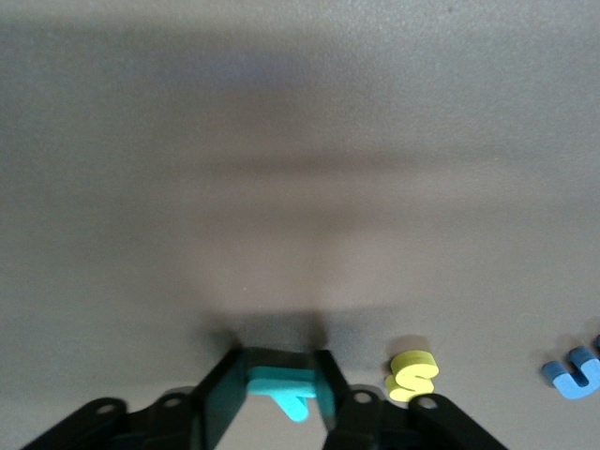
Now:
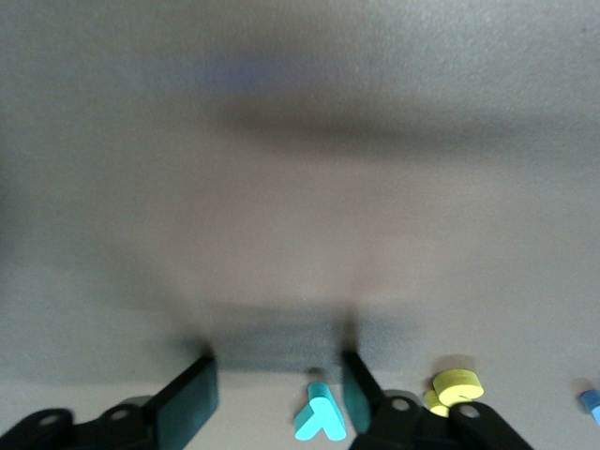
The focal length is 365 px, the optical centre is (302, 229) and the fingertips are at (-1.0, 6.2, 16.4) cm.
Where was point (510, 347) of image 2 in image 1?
[458, 322]
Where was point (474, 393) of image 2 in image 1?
[430, 372]
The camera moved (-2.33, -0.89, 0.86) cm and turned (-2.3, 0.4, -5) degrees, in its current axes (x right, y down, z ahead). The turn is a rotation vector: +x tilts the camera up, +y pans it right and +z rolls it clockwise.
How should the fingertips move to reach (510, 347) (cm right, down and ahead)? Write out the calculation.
In image 1: (458, 322)
Lens distortion: small
With the camera's turn undone = (458, 322) rotated by (2.3, -0.4, 5) degrees = (446, 319)
Shift in x = 446 - 510 = -64 px
Pixels from centre = 446 - 302 = 144 px
Depth = (focal length * move right - pixels from centre * move ahead) / shift = (365 * (-2.33) - 144 * 0.86) / (-64) = (-850.45 - 123.84) / (-64) = -974.29 / (-64) = 15.2 cm
Right of the camera ≈ 8.8 cm
Down from the camera ≈ 5.0 cm
Offset = (right, down, depth) - fingertips = (8.8, 5.0, 15.2) - (-1.0, 6.2, 16.4) = (9.8, -1.2, -1.2) cm
Between the fingers? no
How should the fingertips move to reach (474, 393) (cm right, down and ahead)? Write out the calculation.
In image 1: (430, 372)
Lens distortion: small
With the camera's turn undone = (430, 372) rotated by (2.3, -0.4, 5) degrees = (413, 365)
Shift in x = 413 - 474 = -61 px
Pixels from centre = 413 - 302 = 111 px
Depth = (focal length * move right - pixels from centre * move ahead) / shift = (365 * (-2.33) - 111 * 0.86) / (-61) = (-850.45 - 95.46) / (-61) = -945.91 / (-61) = 15.5 cm
Right of the camera ≈ 7.4 cm
Down from the camera ≈ 7.1 cm
Offset = (right, down, depth) - fingertips = (7.4, 7.1, 15.5) - (-1.0, 6.2, 16.4) = (8.4, 0.9, -0.9) cm
Between the fingers? no
